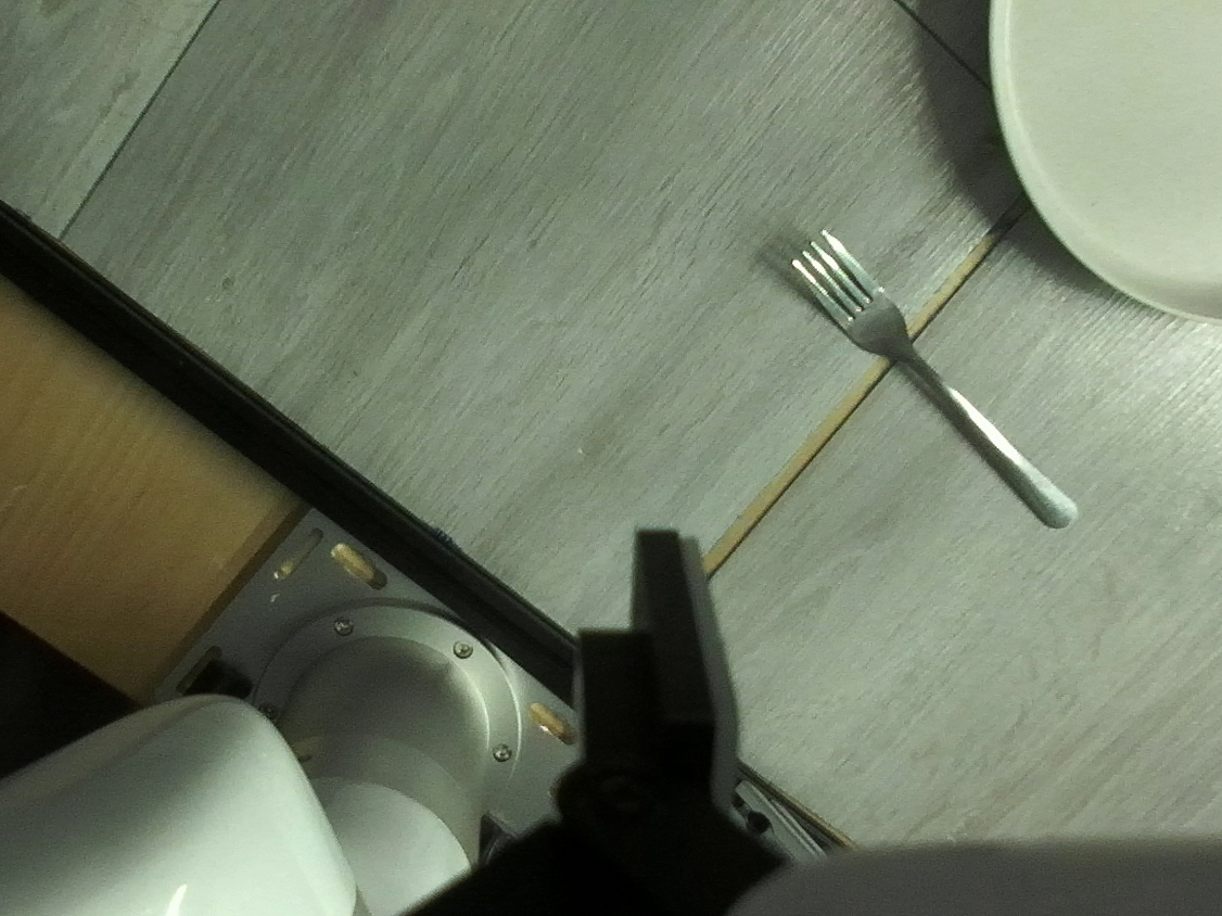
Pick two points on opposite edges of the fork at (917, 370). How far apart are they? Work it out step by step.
Real size: about 17.5 cm
Edges: (806, 248), (1060, 527)
Apparent size = sqrt((1060 - 806)^2 + (527 - 248)^2) = 377 px
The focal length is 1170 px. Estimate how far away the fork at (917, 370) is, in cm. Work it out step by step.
Distance from the camera = focal length * real size / apparent size = 1170 * 17.5 / 377 = 54.3 cm
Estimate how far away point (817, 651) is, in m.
0.56
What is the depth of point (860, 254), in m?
0.51
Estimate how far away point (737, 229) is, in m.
0.50
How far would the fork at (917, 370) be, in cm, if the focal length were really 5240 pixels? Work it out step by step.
Distance from the camera = focal length * real size / apparent size = 5240 * 17.5 / 377 = 243.2 cm
